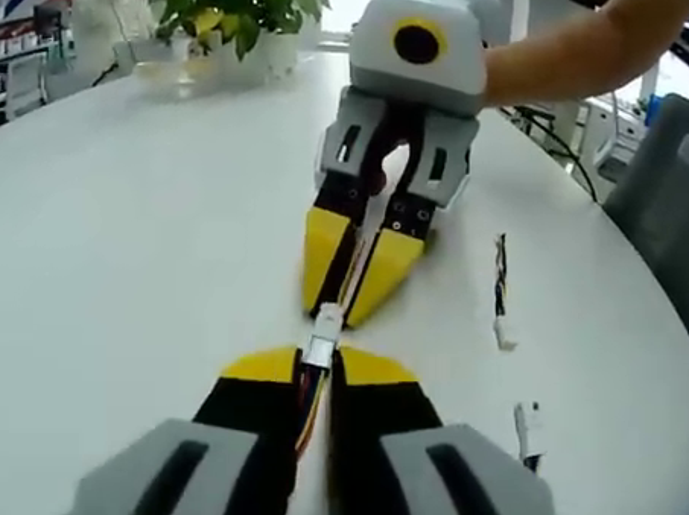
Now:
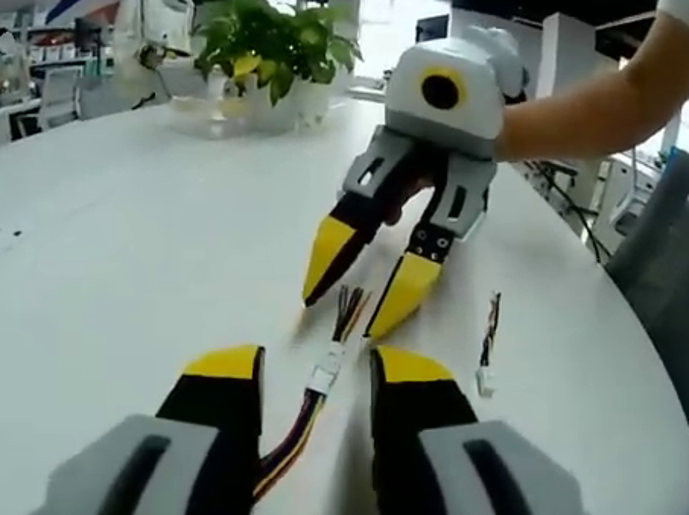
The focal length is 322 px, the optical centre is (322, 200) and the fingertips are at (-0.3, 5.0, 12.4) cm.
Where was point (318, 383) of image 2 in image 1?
[317, 355]
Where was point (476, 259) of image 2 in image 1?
[468, 209]
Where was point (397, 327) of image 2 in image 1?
[383, 303]
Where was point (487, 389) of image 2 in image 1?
[507, 342]
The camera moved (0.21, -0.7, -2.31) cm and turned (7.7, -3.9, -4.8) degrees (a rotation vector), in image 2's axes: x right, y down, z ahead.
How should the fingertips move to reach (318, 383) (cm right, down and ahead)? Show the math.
In image 1: (317, 355)
Lens distortion: too large to triangulate
Depth ≈ 13.4 cm
Right of the camera ≈ -0.2 cm
Down from the camera ≈ 8.6 cm
Offset = (right, down, depth) − fingertips = (-0.2, 8.6, 13.4) − (-0.3, 5.0, 12.4) = (0.1, 3.6, 1.0) cm
If I closed now, would that point be between the fingertips? no
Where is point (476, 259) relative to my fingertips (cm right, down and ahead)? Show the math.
In image 1: (468, 209)
Lens distortion: too large to triangulate
Depth ≈ 26.5 cm
Right of the camera ≈ 14.1 cm
Down from the camera ≈ 5.3 cm
Offset = (right, down, depth) − fingertips = (14.1, 5.3, 26.5) − (-0.3, 5.0, 12.4) = (14.4, 0.3, 14.1) cm
If I closed now, would that point be between the fingertips? no
